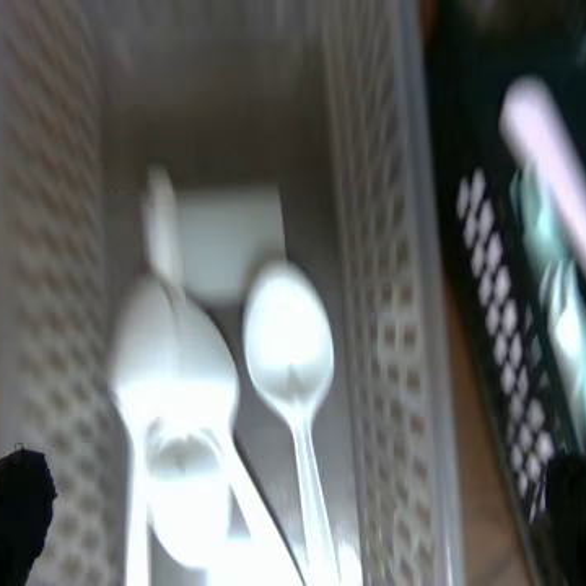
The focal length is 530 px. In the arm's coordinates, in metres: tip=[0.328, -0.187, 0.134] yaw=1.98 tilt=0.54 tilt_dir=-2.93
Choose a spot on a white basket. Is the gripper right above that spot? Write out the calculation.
White basket: pixel (381, 244)
Going straight down, the gripper lands at: (253, 392)
Gap right in the image ≈ 0.058 m
Gap up in the image ≈ 0.068 m
Image right, in the arm's axes = (cos(yaw), sin(yaw)) = (cos(1.98), sin(1.98)) = (-0.398, 0.917)
Image up, in the arm's axes = (-sin(yaw), cos(yaw)) = (-0.917, -0.398)
Move = gap right · image right + gap up · image up = 0.058 · (-0.398, 0.917) + 0.068 · (-0.917, -0.398) = (-0.085, 0.026) m
Goal = tip + move = (0.328, -0.187) + (-0.085, 0.026) = (0.243, -0.161) m
Distance to move = √((-0.085)² + 0.026²) = 0.089 m
Lined up (within 0.02 m)? 0.089 ≥ 0.02, so no
